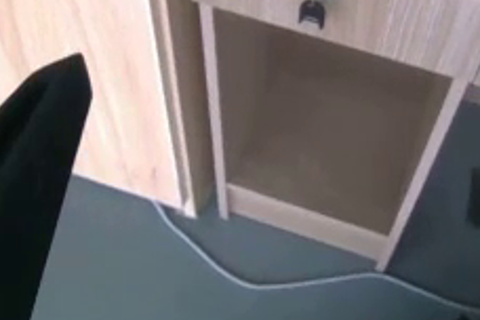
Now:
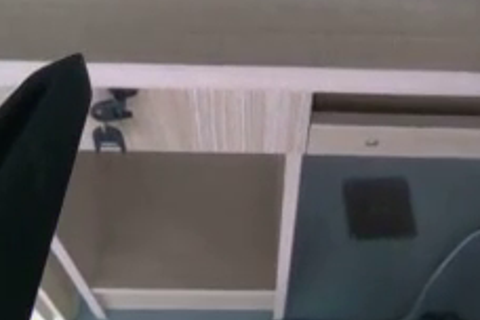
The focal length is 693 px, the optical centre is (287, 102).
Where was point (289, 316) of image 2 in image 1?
[390, 271]
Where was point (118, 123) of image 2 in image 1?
[326, 0]
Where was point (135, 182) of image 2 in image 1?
[288, 106]
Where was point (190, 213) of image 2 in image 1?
[329, 147]
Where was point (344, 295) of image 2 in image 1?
[446, 269]
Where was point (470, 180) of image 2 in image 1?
out of view
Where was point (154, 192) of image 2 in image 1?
[302, 120]
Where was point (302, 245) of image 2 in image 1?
[419, 212]
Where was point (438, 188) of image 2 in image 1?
out of view
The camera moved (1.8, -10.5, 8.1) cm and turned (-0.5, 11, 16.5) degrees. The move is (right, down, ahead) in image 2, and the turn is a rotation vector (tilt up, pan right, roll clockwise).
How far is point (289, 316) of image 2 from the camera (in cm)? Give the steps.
Same point in image 1: (390, 271)
Lens distortion: small
Without the rotation = (390, 271) rotated by (0.5, -11, -16.5) degrees = (300, 245)
Parallax in y = 245 − 316 = -71 px
Pixels from centre = 245 − 102 = 143 px
Depth = (focal length × move down − pixels from centre × move ahead) / parallax = (693 × (-10.5) − 143 × 8.1) / (-71) = (-7276.5 − 1158.3) / (-71) = -8434.8 / (-71) = 118.8 cm
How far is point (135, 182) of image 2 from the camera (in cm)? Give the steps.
Same point in image 1: (288, 106)
Lens distortion: small
Without the rotation = (288, 106) rotated by (0.5, -11, -16.5) degrees = (155, 119)
Parallax in y = 119 − 182 = -63 px
Pixels from centre = 119 − 102 = 17 px
Depth = (focal length × move down − pixels from centre × move ahead) / parallax = (693 × (-10.5) − 17 × 8.1) / (-63) = (-7276.5 − 137.7) / (-63) = -7414.2 / (-63) = 117.7 cm
